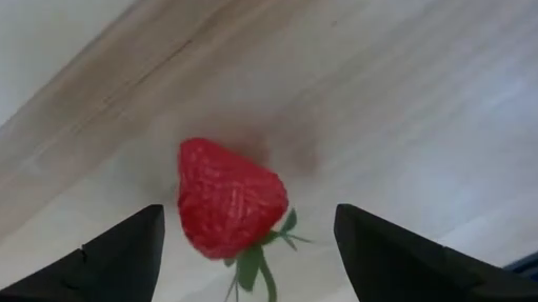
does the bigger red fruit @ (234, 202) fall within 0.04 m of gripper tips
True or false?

True

